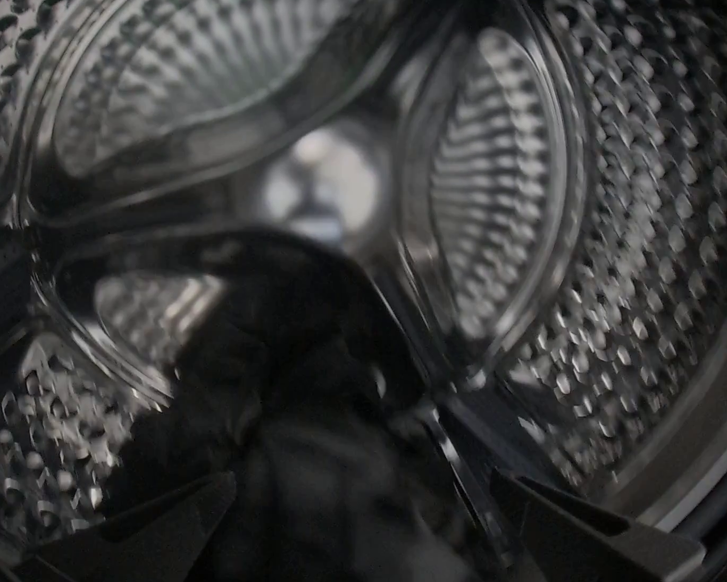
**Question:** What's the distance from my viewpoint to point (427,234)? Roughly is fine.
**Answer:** It's about 21 cm away.

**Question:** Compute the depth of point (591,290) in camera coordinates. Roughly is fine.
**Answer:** Somewhere near 23 cm.

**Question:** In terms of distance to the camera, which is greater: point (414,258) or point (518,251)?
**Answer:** Probably point (518,251).

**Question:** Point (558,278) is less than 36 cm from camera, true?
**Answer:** yes

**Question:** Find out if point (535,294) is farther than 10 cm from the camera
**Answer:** yes

